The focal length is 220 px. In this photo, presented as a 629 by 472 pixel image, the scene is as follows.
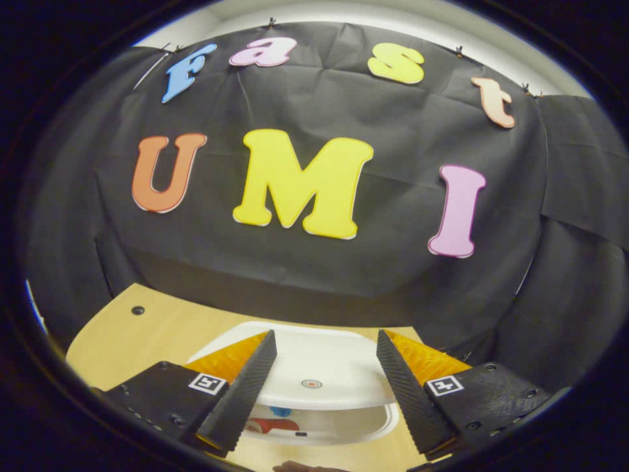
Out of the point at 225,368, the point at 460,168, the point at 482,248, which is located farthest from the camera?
the point at 482,248

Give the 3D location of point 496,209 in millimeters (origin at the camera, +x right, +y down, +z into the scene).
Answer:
(570, -105, 468)

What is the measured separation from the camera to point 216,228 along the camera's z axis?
0.573 meters

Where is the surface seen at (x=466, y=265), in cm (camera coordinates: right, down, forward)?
(48.5, 10.4, 53.5)

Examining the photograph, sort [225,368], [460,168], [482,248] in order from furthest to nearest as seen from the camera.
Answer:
1. [482,248]
2. [460,168]
3. [225,368]

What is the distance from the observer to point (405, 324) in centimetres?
64.2

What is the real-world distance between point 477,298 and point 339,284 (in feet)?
1.729

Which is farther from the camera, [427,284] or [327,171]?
[427,284]

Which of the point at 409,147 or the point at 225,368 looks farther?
the point at 409,147

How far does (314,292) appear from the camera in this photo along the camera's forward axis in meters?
0.595

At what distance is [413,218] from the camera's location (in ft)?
1.680

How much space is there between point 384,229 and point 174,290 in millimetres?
759

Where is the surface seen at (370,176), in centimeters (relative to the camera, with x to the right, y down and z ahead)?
(14.1, -17.6, 50.4)

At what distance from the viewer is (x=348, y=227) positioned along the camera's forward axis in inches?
21.39

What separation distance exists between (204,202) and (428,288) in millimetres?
751

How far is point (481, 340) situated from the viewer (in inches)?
23.69

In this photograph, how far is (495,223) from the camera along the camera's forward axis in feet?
1.584

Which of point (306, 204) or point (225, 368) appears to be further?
point (306, 204)

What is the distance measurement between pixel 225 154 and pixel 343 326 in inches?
28.22

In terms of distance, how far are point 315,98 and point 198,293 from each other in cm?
79.0

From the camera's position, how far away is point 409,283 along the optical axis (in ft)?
1.859

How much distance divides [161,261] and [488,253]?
112.0 centimetres

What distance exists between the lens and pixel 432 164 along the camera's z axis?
1.570 ft
